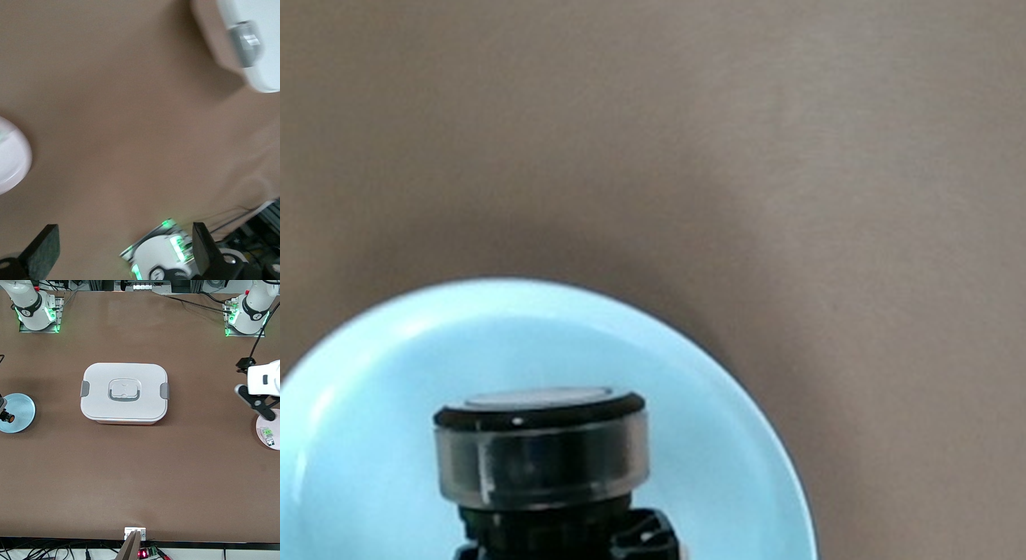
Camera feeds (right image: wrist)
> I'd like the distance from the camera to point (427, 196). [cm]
27.3 cm
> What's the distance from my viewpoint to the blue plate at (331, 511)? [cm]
28.0 cm
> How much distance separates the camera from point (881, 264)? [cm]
26.3 cm
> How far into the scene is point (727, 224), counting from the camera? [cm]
26.6 cm
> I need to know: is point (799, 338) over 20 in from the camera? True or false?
False
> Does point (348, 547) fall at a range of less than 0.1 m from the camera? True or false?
False
